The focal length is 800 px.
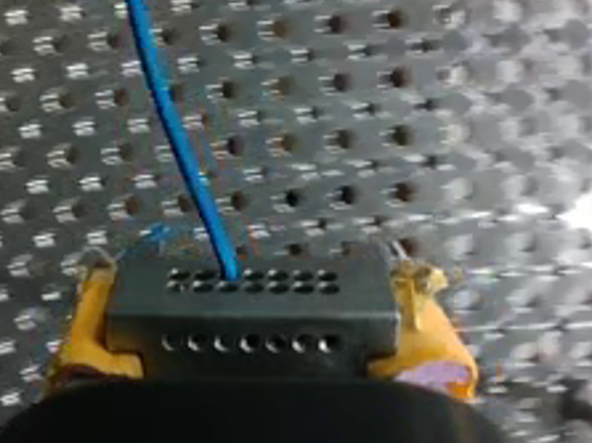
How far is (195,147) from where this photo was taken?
305 millimetres

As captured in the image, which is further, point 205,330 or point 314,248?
point 314,248

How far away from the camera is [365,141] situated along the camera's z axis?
0.991 ft

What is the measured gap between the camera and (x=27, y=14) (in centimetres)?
30.4

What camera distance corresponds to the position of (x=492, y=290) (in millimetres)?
303

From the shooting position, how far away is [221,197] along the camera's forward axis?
305mm

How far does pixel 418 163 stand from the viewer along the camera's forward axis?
30.2 centimetres

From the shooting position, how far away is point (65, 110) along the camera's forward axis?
0.306 metres

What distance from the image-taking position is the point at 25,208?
1.015 ft

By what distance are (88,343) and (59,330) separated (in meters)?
0.204

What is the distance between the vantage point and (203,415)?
0.083m

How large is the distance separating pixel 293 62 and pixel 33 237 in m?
0.122

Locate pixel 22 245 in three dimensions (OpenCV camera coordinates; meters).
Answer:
(-0.108, 0.009, 0.311)

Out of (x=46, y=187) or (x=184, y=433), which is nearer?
(x=184, y=433)

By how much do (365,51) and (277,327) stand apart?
0.654 ft

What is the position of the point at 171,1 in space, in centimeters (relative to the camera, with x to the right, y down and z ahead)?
(-4.7, -8.2, 30.1)

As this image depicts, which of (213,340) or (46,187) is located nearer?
(213,340)

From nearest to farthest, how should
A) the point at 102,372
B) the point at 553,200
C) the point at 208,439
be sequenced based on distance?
1. the point at 208,439
2. the point at 102,372
3. the point at 553,200

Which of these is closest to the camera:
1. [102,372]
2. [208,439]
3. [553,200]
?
[208,439]

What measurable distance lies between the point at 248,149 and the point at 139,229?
0.172 feet

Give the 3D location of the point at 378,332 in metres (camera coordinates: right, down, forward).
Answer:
(0.012, 0.017, 0.120)

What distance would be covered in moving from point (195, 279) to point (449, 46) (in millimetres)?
200

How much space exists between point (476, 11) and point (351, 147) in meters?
0.065
